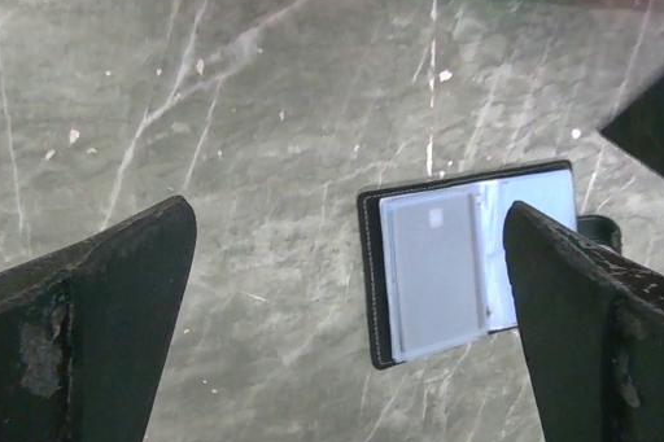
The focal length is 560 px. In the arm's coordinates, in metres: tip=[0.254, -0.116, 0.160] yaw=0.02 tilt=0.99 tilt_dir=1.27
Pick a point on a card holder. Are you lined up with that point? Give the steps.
Card holder: at (437, 285)
Going straight down, the gripper lands at: (228, 180)
Gap right in the image: about 0.122 m
Gap up in the image: about -0.063 m
Image right, in the arm's axes = (cos(yaw), sin(yaw)) = (cos(0.02), sin(0.02)) = (1.000, 0.020)
Image up, in the arm's axes = (-sin(yaw), cos(yaw)) = (-0.020, 1.000)
Move = gap right * image right + gap up * image up = 0.122 * (1.000, 0.020) + (-0.063) * (-0.020, 1.000) = (0.123, -0.061) m
Target = tip + move = (0.254, -0.116) + (0.123, -0.061) = (0.377, -0.177) m
Length of the move = sqrt(0.123^2 + (-0.061)^2) = 0.137 m
Lined up (within 0.02 m)? 0.137 >= 0.02, so no
